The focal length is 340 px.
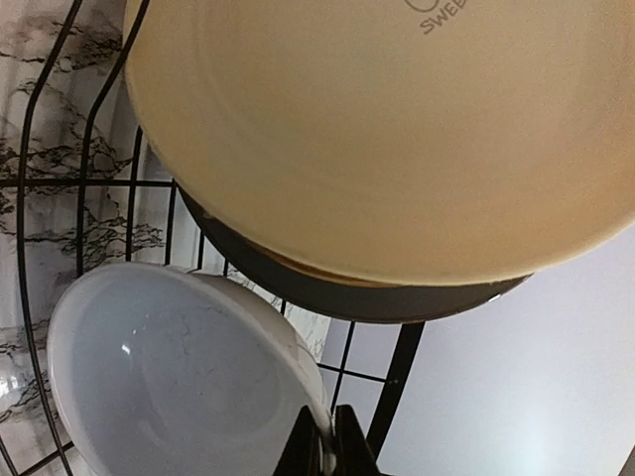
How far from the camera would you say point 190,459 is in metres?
0.12

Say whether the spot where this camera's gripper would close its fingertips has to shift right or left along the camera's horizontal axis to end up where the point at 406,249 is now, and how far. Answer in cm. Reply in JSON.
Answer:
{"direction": "right", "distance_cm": 1.9}

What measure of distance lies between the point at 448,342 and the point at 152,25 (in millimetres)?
751

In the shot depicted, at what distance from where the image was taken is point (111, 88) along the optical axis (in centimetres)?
11.8

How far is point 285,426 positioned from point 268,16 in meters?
0.16

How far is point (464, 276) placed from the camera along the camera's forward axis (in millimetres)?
73

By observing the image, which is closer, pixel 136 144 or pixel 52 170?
pixel 52 170

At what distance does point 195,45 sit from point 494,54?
0.10m

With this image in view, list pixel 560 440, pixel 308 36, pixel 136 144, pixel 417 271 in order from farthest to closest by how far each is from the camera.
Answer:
pixel 560 440
pixel 136 144
pixel 308 36
pixel 417 271

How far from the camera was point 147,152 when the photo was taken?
15.2cm

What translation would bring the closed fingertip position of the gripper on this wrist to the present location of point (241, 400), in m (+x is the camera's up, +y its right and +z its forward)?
(-0.012, -0.035, 0.034)

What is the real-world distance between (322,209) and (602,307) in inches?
32.97

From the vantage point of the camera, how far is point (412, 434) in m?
0.71

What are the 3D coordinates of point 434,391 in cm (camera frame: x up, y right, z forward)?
(-33.9, 25.6, 70.0)

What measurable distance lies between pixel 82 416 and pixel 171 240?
0.11 m

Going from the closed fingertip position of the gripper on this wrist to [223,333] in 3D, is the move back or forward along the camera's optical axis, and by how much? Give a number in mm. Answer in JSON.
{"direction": "forward", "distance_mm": 30}

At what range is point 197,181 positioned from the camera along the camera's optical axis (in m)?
0.09

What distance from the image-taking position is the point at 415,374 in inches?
28.02

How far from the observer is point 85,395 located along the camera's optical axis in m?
0.11

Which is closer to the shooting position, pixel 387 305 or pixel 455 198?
pixel 455 198

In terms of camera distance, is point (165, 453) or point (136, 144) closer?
point (165, 453)

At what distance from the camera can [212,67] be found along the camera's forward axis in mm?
99

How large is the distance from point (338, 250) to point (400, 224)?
0.056 feet

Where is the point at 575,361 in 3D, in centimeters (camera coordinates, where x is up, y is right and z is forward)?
(-27.5, 59.6, 60.4)

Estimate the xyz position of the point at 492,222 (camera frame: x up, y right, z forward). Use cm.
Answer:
(0.6, 4.3, 7.8)

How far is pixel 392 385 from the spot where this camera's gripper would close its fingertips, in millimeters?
144

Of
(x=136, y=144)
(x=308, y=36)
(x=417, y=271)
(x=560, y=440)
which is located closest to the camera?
(x=417, y=271)
